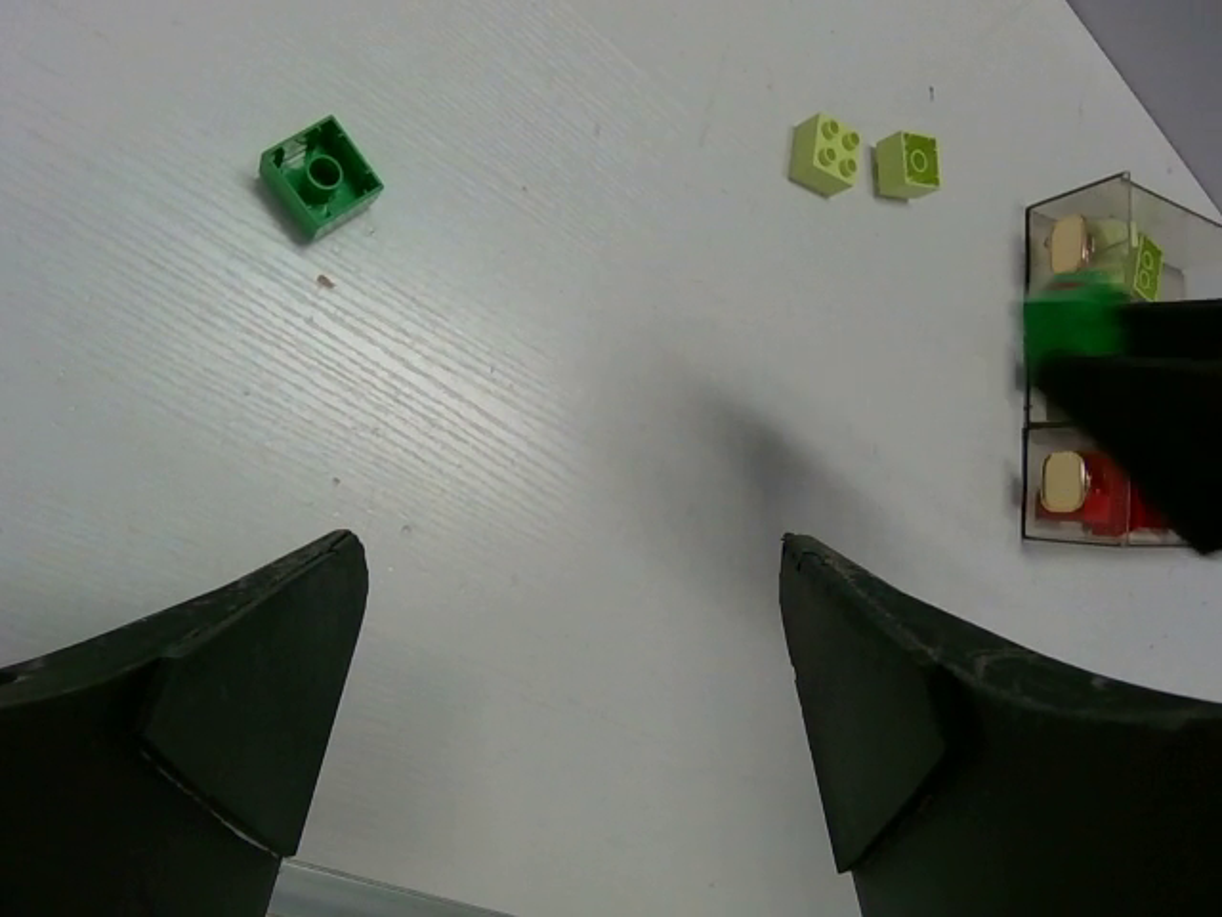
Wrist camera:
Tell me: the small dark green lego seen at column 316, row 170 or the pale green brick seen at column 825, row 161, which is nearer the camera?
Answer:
The small dark green lego
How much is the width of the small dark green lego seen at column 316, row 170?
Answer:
~3.5cm
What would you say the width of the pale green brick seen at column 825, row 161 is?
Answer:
~3.7cm
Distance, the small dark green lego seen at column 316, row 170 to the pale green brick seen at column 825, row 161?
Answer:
~26.5cm
